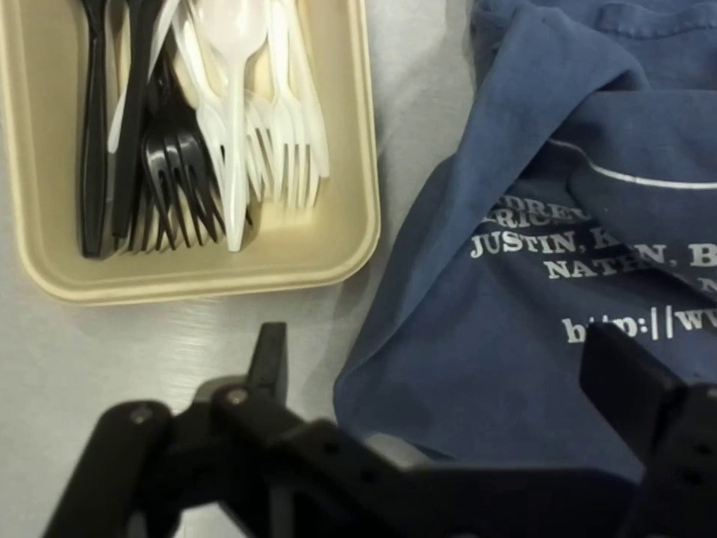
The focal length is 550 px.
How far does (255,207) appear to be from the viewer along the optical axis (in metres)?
0.261

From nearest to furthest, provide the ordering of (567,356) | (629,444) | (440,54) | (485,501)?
(485,501), (629,444), (567,356), (440,54)

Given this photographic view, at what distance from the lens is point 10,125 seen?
215 mm

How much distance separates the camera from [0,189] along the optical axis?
0.858ft

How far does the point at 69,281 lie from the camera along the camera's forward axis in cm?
21.6

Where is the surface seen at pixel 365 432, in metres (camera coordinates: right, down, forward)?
(0.003, 0.072, 0.241)

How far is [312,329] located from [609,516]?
0.656 feet

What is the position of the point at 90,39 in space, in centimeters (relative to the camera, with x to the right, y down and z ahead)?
(-12.4, -10.6, 24.7)

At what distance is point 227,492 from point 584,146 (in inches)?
7.03

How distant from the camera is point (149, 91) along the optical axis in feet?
0.817

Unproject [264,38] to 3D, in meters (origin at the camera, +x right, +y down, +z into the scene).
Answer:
(-0.045, -0.109, 0.256)

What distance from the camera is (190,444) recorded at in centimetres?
10.9

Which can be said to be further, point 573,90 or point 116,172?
point 116,172

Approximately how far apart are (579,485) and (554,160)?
0.163m

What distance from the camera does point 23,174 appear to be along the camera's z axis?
0.217 meters

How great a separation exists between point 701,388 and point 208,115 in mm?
212

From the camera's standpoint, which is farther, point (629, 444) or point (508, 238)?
point (508, 238)

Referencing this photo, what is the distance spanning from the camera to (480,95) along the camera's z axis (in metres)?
0.210

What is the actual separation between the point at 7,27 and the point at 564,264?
0.251 meters

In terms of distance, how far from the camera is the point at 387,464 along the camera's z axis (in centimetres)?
8.9

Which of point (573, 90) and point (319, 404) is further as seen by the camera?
point (319, 404)

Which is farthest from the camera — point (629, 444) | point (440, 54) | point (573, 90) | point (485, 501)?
point (440, 54)
